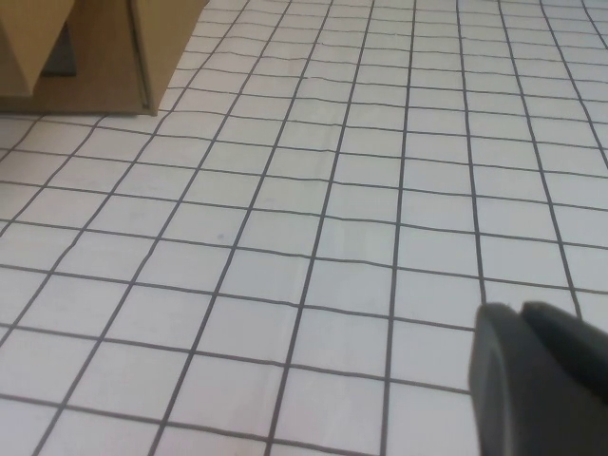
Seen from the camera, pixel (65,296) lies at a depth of 31 centimeters.
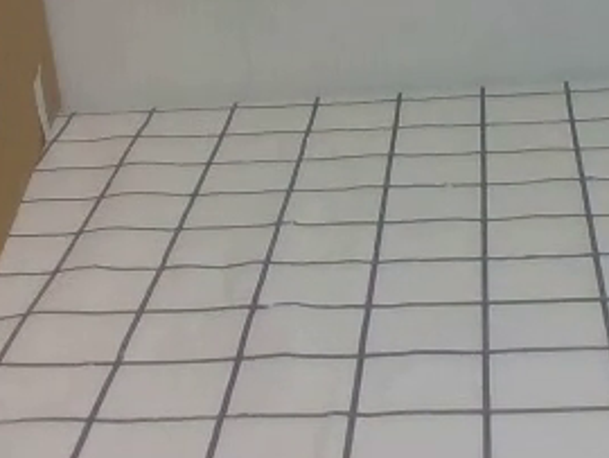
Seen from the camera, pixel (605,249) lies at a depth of 56 centimeters.
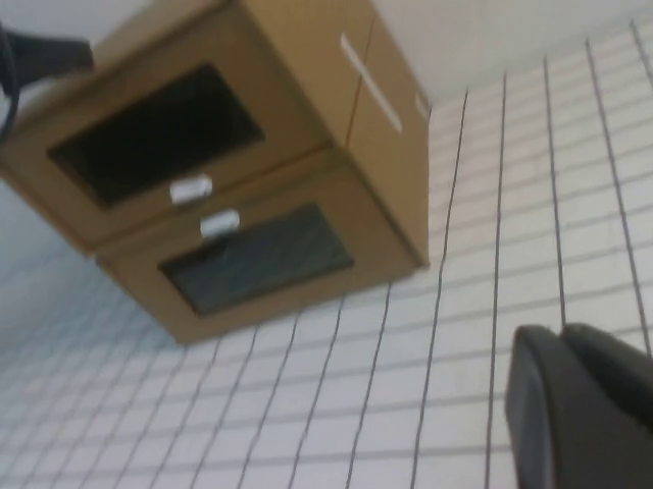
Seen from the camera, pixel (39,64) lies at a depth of 41 centimeters.
